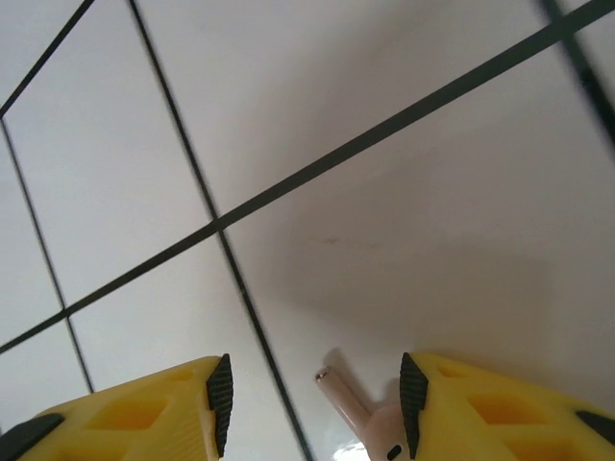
What distance separates the white tiled table @ [432, 144] from the pale pink bud @ [357, 408] in inches? Number only.
Answer:
2.8
What's the camera's distance to the white tiled table @ [432, 144] in inches? Number only.
Answer:
3.5
is the pale pink bud @ [357, 408] closer than 2 inches to the camera
Write 1 for yes and 0 for no.
Answer:
0
Depth to the spot at pixel [499, 323], please. (Unit: inches) Number only.
Answer:
3.4
Depth estimate for the spot at pixel [108, 195], please. (Unit: inches) Number only.
Answer:
5.8
Depth to the spot at pixel [535, 375], please. (Unit: inches) Number only.
Answer:
3.3
What distance separates the spot at pixel [120, 35] from the spot at pixel [162, 153] in inches? Number only.
Answer:
1.9
